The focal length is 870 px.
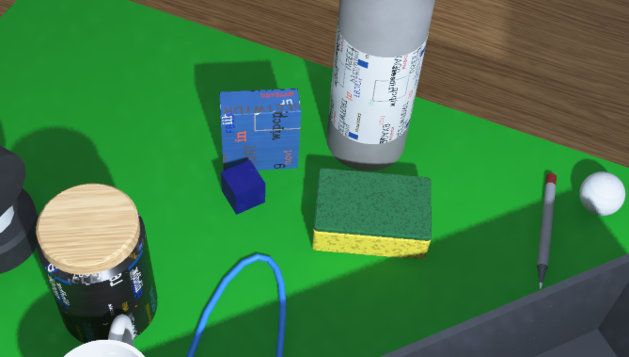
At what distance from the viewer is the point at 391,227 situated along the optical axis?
735 mm

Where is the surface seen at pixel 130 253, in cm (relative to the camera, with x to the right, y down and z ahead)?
(-13.1, 5.3, 62.3)

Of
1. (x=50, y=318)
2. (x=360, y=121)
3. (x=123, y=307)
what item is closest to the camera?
(x=123, y=307)

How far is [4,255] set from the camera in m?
0.712

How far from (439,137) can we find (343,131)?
113 mm

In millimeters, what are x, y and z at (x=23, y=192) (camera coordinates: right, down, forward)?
(-246, 12, 740)

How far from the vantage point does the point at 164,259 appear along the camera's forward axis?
2.454ft

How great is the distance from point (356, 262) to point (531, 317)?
0.177 metres

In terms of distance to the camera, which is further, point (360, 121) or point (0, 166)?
point (360, 121)

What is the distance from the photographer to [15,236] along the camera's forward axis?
0.713 meters

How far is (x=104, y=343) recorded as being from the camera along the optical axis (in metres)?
0.598

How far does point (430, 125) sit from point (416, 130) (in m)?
0.015

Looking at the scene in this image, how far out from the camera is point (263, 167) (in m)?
0.806

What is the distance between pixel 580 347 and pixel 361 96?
0.275 m

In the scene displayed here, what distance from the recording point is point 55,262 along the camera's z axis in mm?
603

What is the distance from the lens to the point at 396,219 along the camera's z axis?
741 millimetres

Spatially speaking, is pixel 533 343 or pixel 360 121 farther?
pixel 360 121
